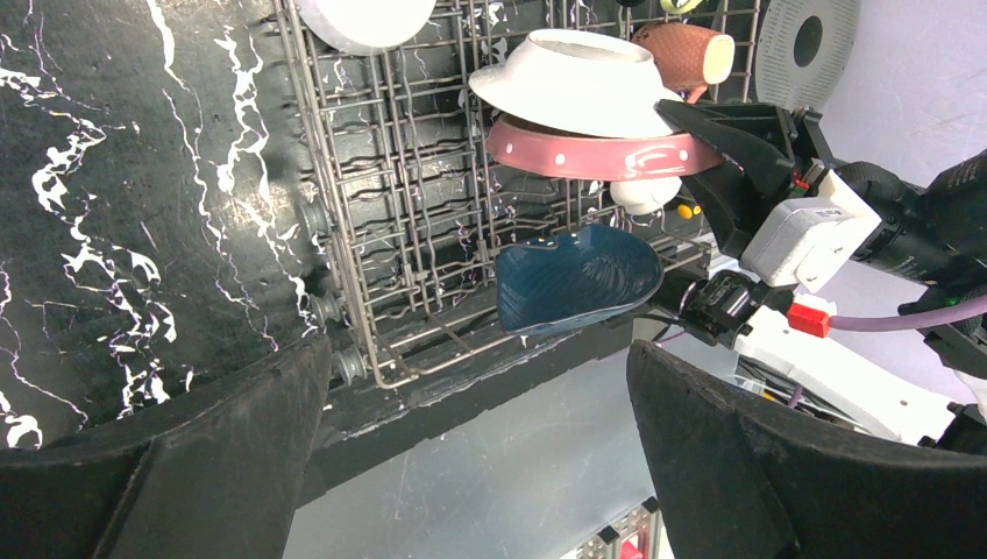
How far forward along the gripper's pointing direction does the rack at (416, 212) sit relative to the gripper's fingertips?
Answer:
27.5 centimeters
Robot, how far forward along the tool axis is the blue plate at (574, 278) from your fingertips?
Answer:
24.3 centimeters
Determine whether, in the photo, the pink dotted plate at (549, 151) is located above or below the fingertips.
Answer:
above
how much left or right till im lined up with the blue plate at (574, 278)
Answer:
9.2 centimeters right
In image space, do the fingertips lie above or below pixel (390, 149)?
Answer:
below
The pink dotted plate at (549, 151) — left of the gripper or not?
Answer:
nope
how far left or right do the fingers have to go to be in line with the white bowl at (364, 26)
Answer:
7.9 centimeters left
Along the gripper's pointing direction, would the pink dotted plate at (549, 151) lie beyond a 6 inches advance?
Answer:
yep
